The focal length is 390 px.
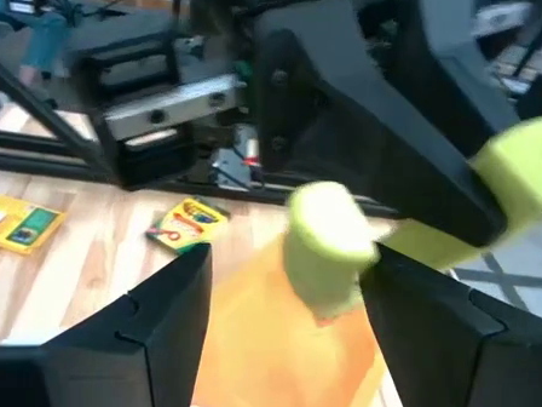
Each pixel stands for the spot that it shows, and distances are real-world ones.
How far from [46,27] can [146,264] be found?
156.8 cm

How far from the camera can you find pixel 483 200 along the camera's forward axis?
94 millimetres

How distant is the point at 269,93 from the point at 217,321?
1.271 feet

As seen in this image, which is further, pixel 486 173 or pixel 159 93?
pixel 159 93

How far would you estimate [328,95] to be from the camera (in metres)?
0.110

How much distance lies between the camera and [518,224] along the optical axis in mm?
91

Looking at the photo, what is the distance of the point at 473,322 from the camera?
0.065 m

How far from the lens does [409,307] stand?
0.081 metres

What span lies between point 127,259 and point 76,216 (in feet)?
0.343

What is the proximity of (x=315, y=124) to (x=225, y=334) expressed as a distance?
1.214 ft

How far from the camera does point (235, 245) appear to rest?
0.554 metres

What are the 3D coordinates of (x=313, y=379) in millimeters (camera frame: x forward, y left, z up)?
(435, -46, -191)

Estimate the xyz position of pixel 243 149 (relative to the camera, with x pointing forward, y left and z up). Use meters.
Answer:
(0.658, 0.046, 0.090)

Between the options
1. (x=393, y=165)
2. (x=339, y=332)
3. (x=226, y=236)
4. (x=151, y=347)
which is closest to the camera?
(x=151, y=347)

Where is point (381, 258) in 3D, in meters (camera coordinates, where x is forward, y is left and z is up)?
(0.096, -0.026, -0.013)

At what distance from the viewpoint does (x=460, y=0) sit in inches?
4.76

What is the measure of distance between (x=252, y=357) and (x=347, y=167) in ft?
1.189

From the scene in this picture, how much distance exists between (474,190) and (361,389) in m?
0.403

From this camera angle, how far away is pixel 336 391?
0.430 meters

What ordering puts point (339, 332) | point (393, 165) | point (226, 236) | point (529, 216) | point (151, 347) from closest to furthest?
point (151, 347)
point (529, 216)
point (393, 165)
point (339, 332)
point (226, 236)

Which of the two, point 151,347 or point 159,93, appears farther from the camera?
point 159,93

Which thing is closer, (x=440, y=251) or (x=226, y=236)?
(x=440, y=251)

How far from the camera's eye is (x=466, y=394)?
0.066m
